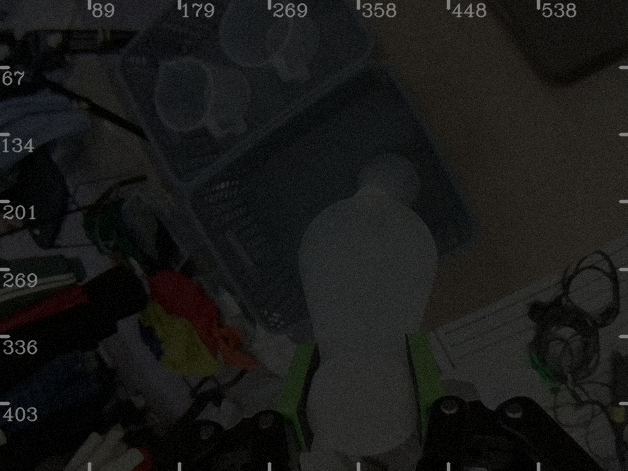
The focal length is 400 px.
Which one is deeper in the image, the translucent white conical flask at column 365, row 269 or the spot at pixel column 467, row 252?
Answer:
That's the spot at pixel column 467, row 252.
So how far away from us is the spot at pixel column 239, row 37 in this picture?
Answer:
It's about 47.1 centimeters away.
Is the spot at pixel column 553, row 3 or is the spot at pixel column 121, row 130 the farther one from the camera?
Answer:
Looks like the spot at pixel column 121, row 130.
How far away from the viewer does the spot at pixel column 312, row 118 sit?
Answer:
The depth is 49.5 centimeters.
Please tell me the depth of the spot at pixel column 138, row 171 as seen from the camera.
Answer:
I'd say 179.4 centimeters.
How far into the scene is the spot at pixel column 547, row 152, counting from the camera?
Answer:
Depth: 46.2 centimeters.
